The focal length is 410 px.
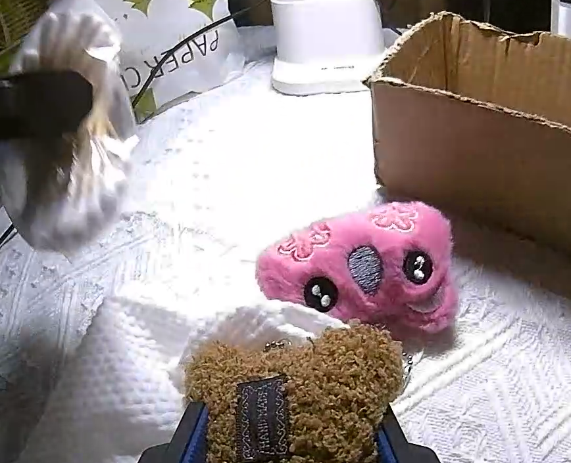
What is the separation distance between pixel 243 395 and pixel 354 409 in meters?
0.03

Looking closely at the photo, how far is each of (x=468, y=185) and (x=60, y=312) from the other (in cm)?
21.1

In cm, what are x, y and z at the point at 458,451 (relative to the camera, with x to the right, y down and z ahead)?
(5.8, 7.0, 11.0)

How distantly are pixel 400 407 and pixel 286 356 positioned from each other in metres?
0.05

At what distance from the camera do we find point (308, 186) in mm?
222

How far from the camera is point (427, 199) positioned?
0.20 m

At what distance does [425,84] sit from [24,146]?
0.698 feet

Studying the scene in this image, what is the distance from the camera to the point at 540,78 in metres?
0.21

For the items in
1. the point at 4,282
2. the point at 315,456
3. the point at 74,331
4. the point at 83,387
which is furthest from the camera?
the point at 4,282

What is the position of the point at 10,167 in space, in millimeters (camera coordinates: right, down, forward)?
(-75, -21, 93)

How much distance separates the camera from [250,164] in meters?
0.25

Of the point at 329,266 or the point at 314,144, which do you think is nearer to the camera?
the point at 329,266

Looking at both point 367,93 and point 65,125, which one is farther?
point 367,93

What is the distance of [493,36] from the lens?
0.21 metres

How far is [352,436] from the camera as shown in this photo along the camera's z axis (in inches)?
3.61

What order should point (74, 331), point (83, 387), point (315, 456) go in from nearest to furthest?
1. point (315, 456)
2. point (83, 387)
3. point (74, 331)

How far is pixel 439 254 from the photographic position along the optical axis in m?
0.14

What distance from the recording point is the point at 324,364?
105 millimetres

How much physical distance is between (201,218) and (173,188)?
0.04 meters

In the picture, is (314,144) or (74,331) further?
(314,144)

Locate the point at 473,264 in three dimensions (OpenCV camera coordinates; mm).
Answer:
(83, 12, 165)

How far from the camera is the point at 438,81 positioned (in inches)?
9.53

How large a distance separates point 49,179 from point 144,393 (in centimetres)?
7.7
